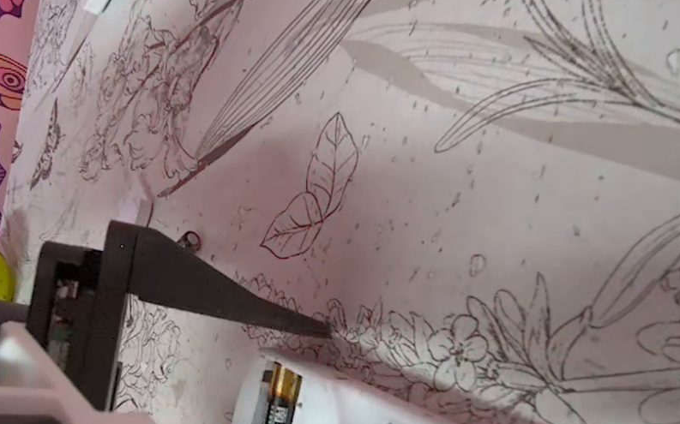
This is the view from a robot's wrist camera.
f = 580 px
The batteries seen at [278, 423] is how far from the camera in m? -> About 0.214 meters
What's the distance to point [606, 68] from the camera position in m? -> About 0.174 meters
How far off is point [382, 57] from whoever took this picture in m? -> About 0.238 meters
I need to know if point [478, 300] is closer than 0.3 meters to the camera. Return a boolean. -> True
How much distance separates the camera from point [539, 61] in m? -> About 0.190 meters
